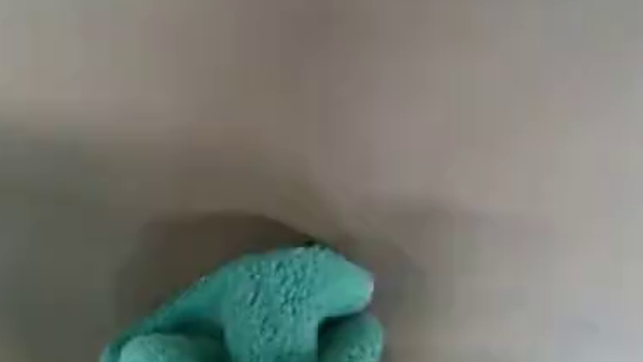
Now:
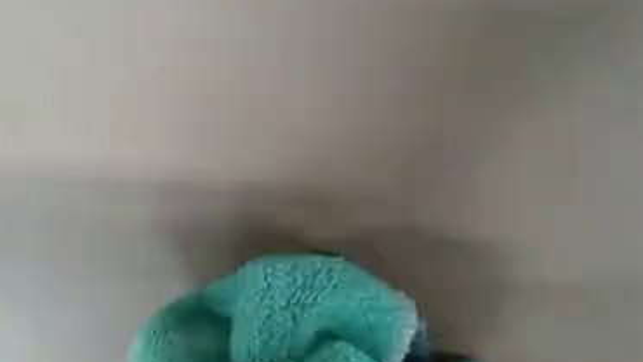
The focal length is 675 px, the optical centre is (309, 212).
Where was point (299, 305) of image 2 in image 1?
moved
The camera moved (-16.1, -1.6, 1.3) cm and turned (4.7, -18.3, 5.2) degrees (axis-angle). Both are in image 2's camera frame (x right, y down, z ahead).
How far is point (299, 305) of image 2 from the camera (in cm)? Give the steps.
Same point in image 1: it moved, so can't triangulate
Depth ≈ 13.8 cm
